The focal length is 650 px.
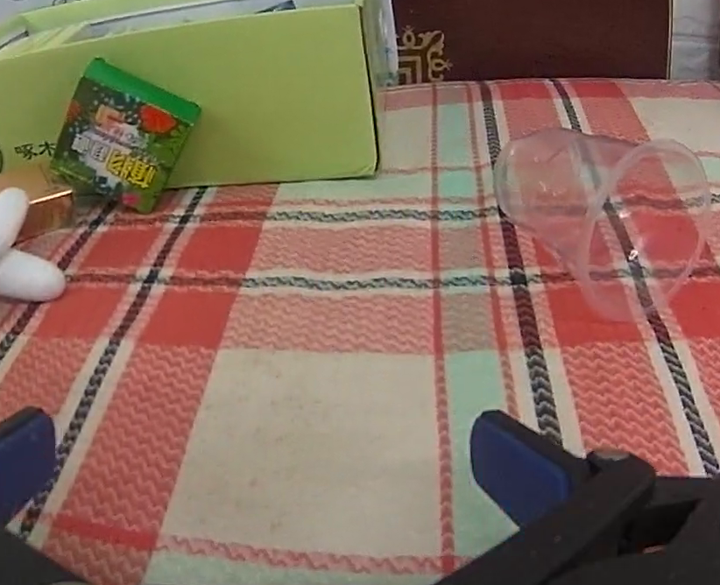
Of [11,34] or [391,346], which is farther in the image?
[11,34]

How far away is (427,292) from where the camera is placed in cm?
25.3

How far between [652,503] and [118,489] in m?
0.15

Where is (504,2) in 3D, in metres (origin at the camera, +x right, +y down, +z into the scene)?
(0.105, -0.196, 0.411)

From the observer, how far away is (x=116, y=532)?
16.8cm

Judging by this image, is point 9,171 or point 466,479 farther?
point 9,171

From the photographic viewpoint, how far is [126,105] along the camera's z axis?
281 mm

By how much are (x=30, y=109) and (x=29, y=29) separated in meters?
0.18

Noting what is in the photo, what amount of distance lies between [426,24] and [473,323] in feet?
0.89

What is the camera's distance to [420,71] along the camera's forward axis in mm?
445

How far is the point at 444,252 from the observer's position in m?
0.27

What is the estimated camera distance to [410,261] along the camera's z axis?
270 millimetres

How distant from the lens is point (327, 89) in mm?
294

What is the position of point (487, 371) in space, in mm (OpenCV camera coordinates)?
(43, 26, 215)

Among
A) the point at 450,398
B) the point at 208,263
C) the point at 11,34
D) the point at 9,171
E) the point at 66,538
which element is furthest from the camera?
the point at 11,34

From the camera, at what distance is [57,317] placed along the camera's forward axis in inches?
9.87

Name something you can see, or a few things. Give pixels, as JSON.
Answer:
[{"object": "clear plastic cup", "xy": [599, 212]}]

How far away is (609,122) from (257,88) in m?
0.20
